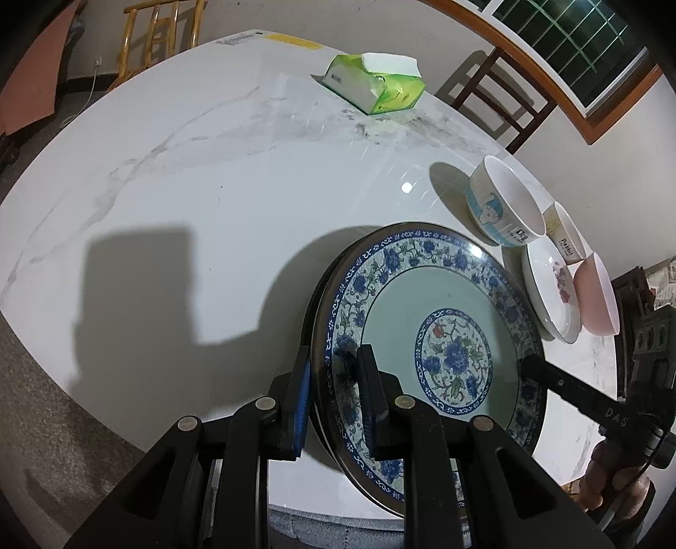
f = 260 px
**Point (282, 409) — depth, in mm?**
77 millimeters.

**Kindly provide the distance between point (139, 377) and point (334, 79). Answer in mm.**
The distance is about 396 millimeters.

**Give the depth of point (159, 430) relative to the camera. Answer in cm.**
Point (159, 430) sits about 10.7 centimeters away.

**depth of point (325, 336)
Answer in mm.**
Looks like 118 millimeters.

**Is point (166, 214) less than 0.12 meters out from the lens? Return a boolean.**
False

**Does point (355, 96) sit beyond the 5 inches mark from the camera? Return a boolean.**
True

